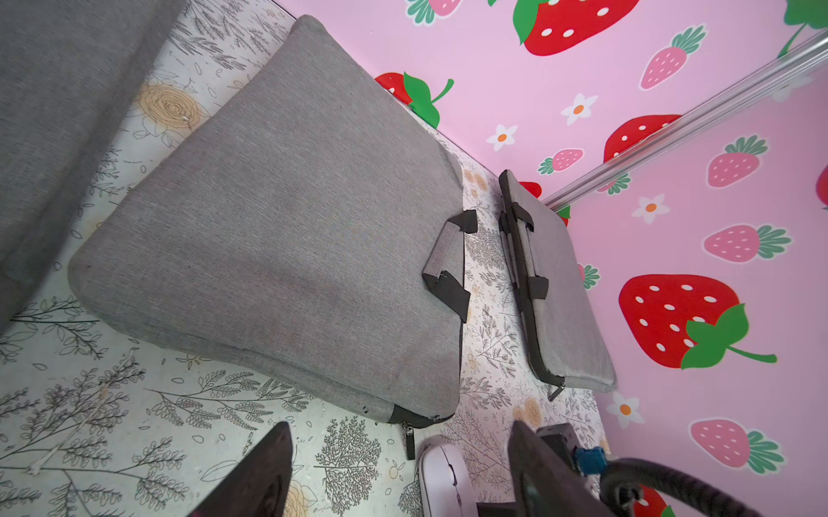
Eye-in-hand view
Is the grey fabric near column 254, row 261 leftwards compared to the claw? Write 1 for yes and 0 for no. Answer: 1
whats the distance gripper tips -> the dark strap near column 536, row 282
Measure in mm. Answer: Around 443 mm, I'd say.
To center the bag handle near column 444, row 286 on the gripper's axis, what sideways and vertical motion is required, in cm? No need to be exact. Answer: Move the gripper 4 cm to the right and 7 cm down.
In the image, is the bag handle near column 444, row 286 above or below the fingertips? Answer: In the image, the bag handle near column 444, row 286 is above the fingertips.
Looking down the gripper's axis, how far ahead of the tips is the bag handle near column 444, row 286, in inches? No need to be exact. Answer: Something like 8 in.
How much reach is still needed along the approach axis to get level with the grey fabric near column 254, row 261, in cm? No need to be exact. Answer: 12 cm more.
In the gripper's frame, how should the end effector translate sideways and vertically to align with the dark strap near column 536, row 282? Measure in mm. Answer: In the end effector's frame, pointing the fingers straight at the dark strap near column 536, row 282 calls for a shift of 219 mm to the right and 150 mm down.
